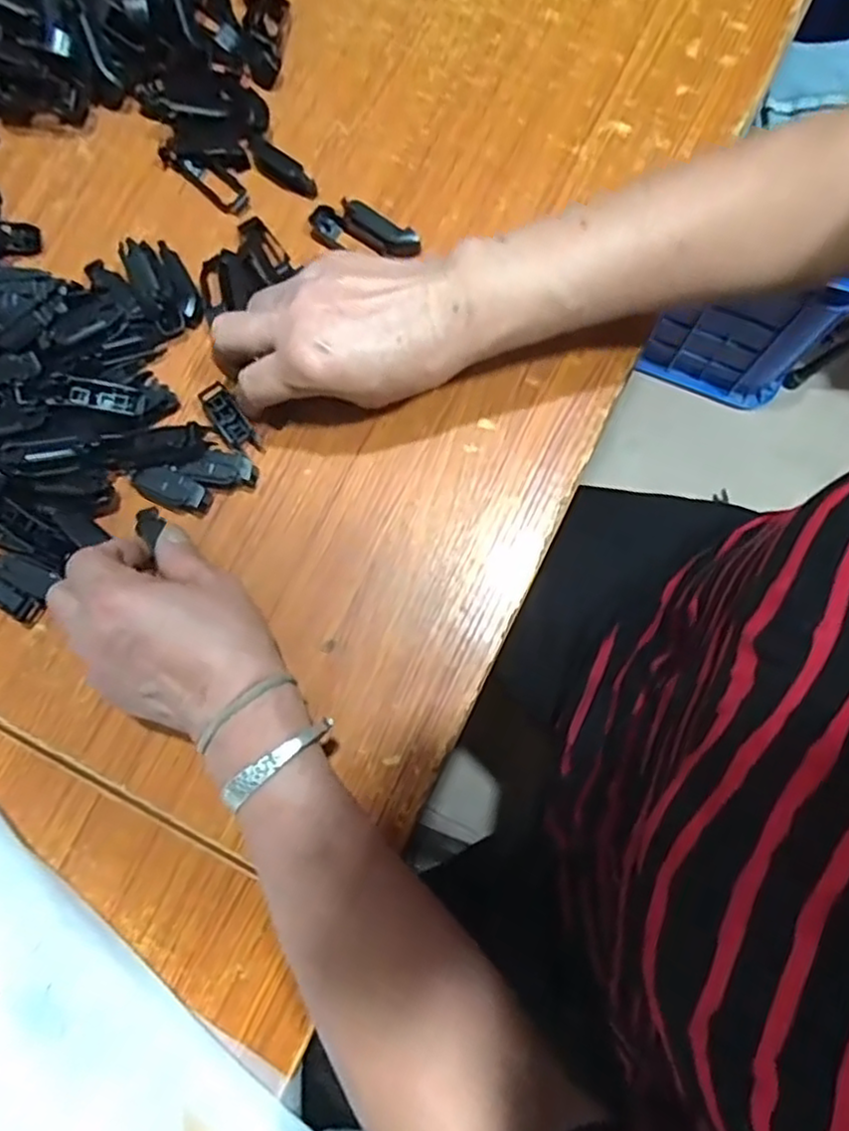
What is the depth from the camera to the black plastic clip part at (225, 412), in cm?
40.1
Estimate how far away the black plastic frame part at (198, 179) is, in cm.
44.1
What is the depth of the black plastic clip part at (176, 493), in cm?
39.8
